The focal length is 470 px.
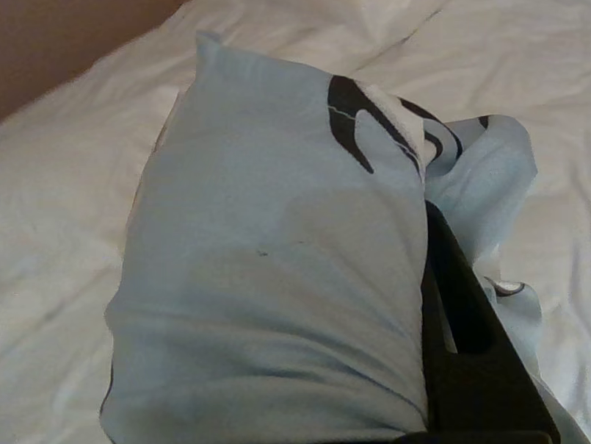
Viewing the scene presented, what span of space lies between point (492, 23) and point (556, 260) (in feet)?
2.089

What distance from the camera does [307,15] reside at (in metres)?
1.133

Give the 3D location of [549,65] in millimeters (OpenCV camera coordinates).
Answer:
(486, -301, 845)

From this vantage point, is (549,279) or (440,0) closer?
(549,279)

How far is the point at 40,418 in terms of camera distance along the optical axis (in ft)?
2.908

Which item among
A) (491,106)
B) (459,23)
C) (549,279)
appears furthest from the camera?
(459,23)

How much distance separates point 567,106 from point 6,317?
1131mm

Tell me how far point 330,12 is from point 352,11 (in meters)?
0.082

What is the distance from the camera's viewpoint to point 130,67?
137.2 centimetres

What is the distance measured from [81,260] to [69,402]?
0.251 meters

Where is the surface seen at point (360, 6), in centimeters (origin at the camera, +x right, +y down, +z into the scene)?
(13.6, -44.3, 96.1)

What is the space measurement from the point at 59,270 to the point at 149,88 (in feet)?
1.623

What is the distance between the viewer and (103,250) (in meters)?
0.919

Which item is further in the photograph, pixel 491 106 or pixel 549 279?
pixel 491 106

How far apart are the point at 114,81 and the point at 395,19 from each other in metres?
0.785

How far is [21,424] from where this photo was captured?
89.9cm

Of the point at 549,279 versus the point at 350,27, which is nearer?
the point at 549,279

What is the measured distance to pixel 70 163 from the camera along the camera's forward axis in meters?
1.048

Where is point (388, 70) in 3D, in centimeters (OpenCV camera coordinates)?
(20.8, -33.9, 103.9)

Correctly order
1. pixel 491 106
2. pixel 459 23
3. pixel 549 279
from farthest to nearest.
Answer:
pixel 459 23 > pixel 491 106 > pixel 549 279

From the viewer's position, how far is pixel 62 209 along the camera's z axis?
973mm

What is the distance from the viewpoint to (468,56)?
3.172ft

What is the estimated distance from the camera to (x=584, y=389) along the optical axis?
49.8cm
